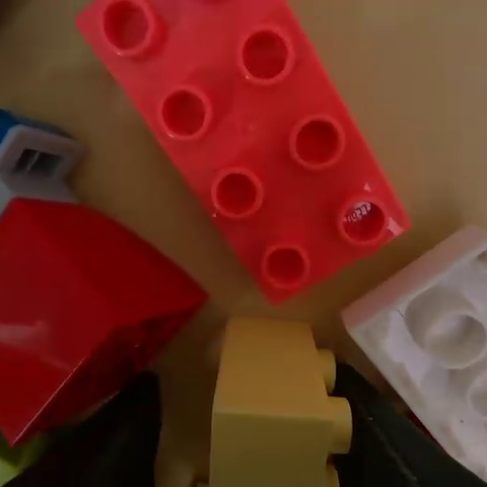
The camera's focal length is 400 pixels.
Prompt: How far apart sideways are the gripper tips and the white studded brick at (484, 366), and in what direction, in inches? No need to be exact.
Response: Right: 2 inches

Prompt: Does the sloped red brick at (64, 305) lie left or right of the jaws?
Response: Left

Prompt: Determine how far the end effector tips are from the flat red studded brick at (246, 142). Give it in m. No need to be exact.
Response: 0.06 meters

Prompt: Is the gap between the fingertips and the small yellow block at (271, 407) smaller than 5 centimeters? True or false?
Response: True

